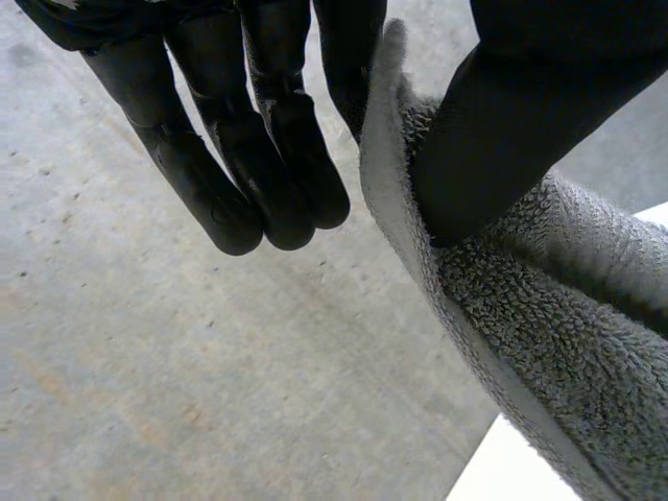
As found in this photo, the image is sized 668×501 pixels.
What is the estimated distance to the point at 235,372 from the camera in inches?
25.68

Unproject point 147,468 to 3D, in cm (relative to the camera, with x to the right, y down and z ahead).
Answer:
(-27.2, 31.2, 59.0)

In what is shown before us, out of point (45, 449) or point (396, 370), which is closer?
point (45, 449)

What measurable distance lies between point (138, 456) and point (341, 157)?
0.613 metres

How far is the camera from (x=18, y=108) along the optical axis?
66.6cm

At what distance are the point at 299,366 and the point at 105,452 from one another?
30.2cm

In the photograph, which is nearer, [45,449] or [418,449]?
[45,449]

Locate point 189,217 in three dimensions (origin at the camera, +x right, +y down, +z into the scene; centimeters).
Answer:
(-24.7, -6.2, 69.4)

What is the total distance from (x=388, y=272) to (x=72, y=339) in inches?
20.66

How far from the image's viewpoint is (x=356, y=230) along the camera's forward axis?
2.525ft

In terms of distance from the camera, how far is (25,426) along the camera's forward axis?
56.7 cm

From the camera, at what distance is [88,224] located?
0.650 meters

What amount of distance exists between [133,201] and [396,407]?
56.3 centimetres

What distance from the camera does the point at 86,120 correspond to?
2.256ft

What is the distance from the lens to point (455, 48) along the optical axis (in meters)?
0.948

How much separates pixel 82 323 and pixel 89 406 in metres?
0.122

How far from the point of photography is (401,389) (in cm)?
71.5

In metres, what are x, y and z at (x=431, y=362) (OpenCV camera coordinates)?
(0.175, 0.197, 0.741)

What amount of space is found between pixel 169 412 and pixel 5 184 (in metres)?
0.439

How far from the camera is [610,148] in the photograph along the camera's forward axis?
38.60 inches
